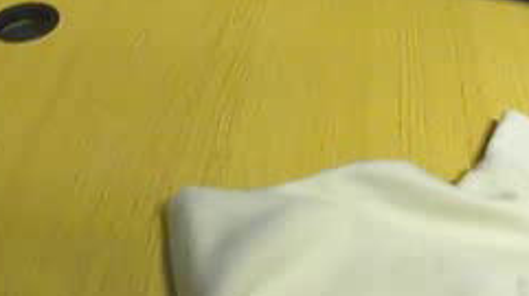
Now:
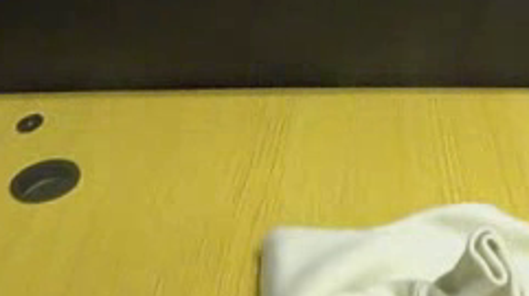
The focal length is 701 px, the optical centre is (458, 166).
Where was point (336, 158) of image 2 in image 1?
[303, 38]
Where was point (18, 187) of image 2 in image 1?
out of view
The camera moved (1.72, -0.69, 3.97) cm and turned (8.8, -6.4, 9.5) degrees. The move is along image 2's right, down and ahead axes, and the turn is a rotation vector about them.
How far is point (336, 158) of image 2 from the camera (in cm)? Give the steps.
Same point in image 1: (303, 38)
Lens distortion: too large to triangulate
Depth by eye ≈ 49.1 cm
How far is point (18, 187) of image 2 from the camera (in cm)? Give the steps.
Same point in image 1: out of view, so can't triangulate
Depth by eye ≈ 43.4 cm
